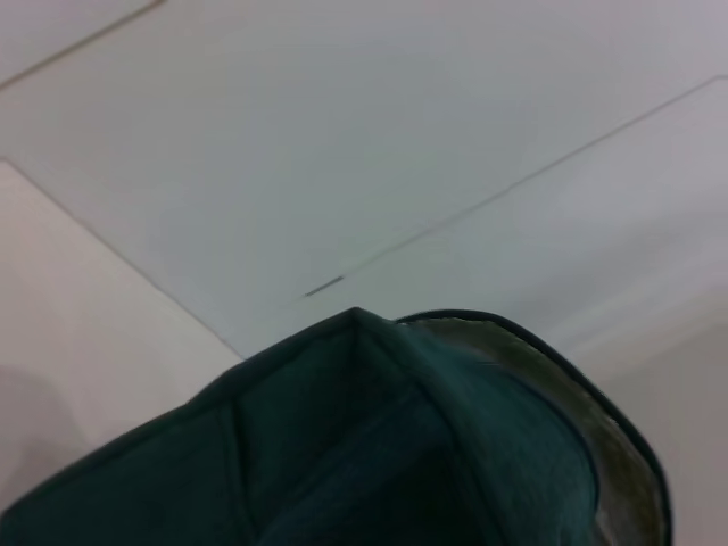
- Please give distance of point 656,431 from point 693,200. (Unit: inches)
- 32.6 inches
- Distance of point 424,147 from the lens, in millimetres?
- 593 millimetres
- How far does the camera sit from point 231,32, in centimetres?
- 42.2 centimetres
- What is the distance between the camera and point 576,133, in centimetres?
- 67.0 centimetres
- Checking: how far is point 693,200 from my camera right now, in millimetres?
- 914 millimetres
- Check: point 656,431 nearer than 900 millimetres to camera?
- no
